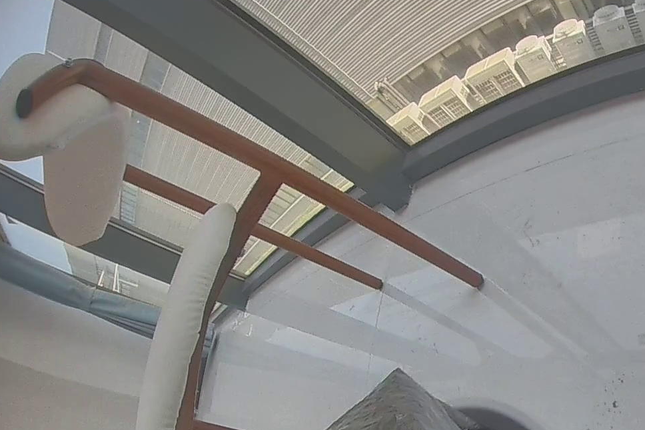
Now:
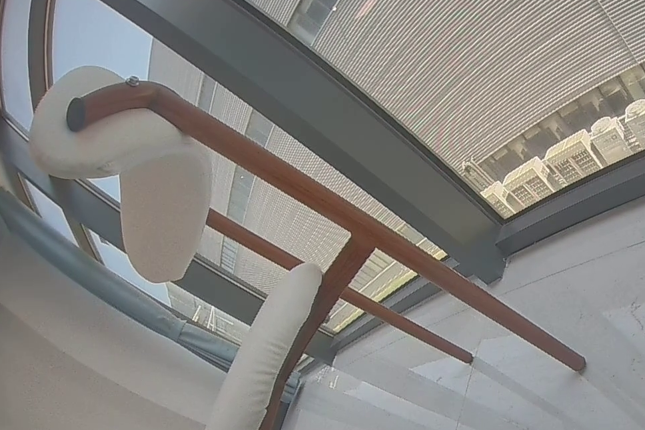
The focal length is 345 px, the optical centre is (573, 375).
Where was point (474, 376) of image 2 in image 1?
[384, 302]
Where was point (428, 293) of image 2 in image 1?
[337, 224]
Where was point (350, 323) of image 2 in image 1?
[259, 265]
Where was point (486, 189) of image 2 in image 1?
[400, 112]
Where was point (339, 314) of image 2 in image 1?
[249, 255]
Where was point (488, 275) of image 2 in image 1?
[395, 203]
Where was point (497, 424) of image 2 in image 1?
[408, 343]
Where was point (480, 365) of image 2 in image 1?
[389, 289]
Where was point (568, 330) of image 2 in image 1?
[469, 251]
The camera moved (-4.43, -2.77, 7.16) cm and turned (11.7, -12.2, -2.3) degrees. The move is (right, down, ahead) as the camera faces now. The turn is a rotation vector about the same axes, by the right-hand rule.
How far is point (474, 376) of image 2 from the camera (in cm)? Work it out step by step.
Same point in image 1: (384, 302)
Lens distortion: too large to triangulate
Depth ≈ 77.4 cm
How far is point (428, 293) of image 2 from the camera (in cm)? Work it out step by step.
Same point in image 1: (337, 224)
Lens distortion: too large to triangulate
Depth ≈ 110.3 cm
